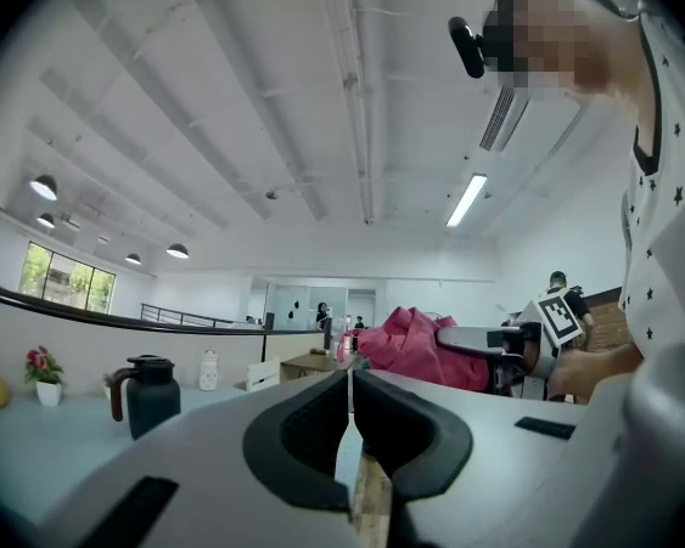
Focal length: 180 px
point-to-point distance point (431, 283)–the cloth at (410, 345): 387 cm
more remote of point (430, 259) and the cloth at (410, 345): point (430, 259)
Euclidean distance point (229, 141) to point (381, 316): 478 cm
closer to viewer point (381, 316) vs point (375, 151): point (375, 151)
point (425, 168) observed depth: 255 cm
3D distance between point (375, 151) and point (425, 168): 88 cm
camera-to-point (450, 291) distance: 350 cm
